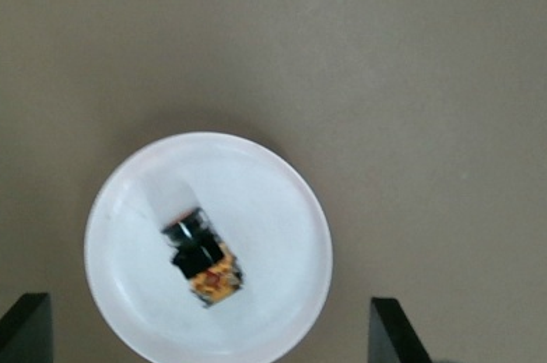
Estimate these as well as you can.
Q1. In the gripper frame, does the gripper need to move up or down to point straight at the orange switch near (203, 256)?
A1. Down

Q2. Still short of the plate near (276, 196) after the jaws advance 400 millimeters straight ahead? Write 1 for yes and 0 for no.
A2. 0

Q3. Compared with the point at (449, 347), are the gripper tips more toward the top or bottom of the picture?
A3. Top

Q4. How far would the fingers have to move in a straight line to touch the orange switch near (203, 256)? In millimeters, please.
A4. About 230 millimeters

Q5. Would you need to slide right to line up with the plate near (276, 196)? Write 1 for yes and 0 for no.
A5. 1

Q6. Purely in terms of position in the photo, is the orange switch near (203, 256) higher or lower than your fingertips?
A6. Higher

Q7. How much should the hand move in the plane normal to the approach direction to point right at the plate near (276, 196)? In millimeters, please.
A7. 32 millimeters to the right, 29 millimeters down

